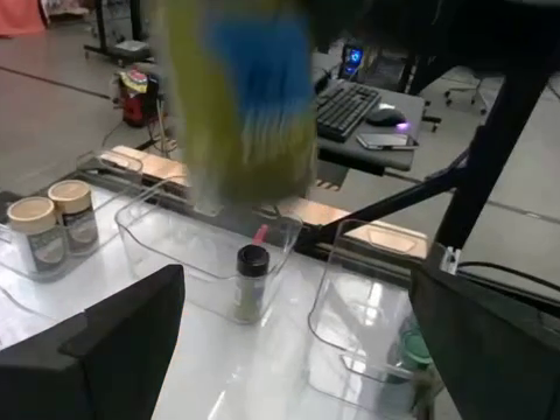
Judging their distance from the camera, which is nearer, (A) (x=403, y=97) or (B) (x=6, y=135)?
(A) (x=403, y=97)

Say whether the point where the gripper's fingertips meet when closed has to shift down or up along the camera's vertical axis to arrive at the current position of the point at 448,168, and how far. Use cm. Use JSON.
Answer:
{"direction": "up", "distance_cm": 8.0}

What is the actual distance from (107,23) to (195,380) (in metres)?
5.257

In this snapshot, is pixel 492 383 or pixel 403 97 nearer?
pixel 492 383

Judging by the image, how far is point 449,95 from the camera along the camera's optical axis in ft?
15.121

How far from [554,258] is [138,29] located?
5032 millimetres

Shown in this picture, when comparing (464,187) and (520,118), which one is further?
(464,187)

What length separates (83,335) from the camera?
0.063 meters

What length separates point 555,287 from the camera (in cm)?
69.3

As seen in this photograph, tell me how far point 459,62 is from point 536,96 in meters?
0.410

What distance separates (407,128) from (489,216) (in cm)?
195.1

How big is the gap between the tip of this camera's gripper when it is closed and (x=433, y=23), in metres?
0.095

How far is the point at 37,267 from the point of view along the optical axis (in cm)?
54.3

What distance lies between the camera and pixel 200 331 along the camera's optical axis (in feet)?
1.727

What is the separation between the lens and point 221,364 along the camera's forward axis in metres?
0.488

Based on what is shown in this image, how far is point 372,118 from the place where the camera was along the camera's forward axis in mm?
1136

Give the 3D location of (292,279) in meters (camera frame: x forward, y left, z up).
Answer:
(0.635, -0.020, -0.116)

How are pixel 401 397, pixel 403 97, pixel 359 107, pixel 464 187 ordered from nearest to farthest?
pixel 401 397 < pixel 464 187 < pixel 359 107 < pixel 403 97

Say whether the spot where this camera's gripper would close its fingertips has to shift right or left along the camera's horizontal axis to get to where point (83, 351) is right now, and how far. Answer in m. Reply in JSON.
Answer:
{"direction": "left", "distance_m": 0.037}

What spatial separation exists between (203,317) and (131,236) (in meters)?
0.214

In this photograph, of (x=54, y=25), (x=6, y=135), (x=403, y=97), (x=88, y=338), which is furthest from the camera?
(x=54, y=25)

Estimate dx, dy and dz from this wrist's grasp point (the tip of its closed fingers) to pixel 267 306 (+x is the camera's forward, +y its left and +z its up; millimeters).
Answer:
(472, 25, -128)

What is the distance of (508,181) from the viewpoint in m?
3.161

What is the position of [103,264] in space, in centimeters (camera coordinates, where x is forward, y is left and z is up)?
(60.6, 29.1, -8.9)

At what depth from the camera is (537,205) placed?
2.889 metres

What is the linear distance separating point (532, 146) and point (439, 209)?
7.333 ft

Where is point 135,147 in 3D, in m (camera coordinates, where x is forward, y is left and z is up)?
(2.724, 1.057, 0.457)
